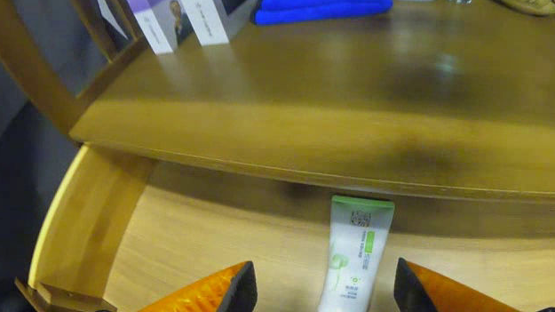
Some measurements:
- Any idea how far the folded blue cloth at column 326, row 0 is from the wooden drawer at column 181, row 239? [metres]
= 0.310
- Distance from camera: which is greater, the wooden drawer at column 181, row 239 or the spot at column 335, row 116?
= wooden drawer at column 181, row 239
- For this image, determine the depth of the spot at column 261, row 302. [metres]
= 0.226
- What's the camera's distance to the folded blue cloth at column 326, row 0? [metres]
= 0.239
